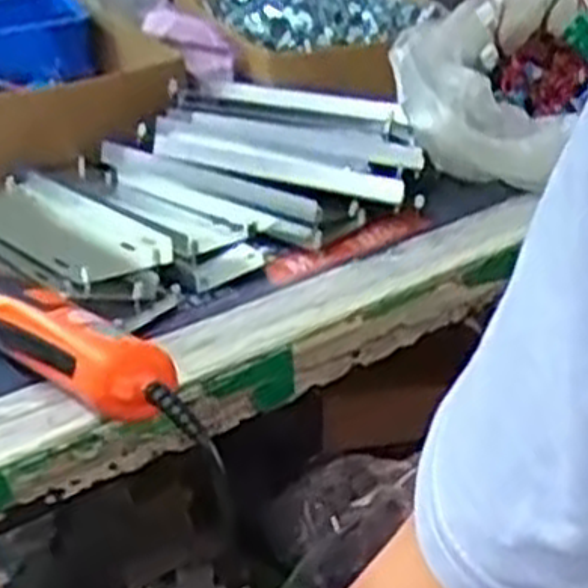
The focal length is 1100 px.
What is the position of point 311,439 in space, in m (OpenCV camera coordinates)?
(0.016, 0.129, 0.975)

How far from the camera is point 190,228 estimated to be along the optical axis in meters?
0.716

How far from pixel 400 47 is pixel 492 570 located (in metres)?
0.543

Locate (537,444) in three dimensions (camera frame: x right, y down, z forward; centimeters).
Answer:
(6.4, 3.9, 28.4)

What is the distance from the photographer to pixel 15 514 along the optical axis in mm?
560

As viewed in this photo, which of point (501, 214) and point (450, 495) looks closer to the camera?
point (450, 495)

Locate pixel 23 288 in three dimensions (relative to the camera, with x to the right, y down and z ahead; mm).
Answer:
(-146, -3, 610)

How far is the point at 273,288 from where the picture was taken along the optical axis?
68.0 cm

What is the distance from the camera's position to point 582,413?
0.870 feet

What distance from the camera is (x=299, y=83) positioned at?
88.1 cm

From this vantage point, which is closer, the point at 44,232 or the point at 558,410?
the point at 558,410

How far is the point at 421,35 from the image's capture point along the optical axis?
800mm

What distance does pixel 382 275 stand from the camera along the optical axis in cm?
68.8

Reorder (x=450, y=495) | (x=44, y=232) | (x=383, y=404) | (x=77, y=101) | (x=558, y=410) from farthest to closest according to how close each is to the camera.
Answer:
(x=383, y=404), (x=77, y=101), (x=44, y=232), (x=450, y=495), (x=558, y=410)

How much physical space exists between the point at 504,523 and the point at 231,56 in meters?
0.650

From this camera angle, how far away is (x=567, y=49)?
915 mm

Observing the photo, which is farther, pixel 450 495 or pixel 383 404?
pixel 383 404

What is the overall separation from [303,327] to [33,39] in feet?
1.585

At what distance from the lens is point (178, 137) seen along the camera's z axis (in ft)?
2.620

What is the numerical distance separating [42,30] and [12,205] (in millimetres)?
335

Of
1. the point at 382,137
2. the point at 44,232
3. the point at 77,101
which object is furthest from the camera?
the point at 77,101

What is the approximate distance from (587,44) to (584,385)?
69.1 cm

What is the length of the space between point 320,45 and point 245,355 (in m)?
0.380
